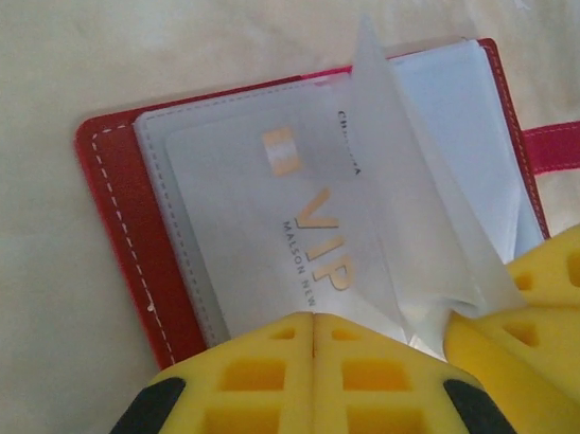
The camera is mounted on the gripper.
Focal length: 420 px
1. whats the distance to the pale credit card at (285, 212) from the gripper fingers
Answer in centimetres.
3.1 centimetres.
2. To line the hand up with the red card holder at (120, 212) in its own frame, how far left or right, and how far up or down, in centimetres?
Left 4.0 centimetres, up 2.9 centimetres.
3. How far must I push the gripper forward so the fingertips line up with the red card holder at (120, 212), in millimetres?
5 millimetres.
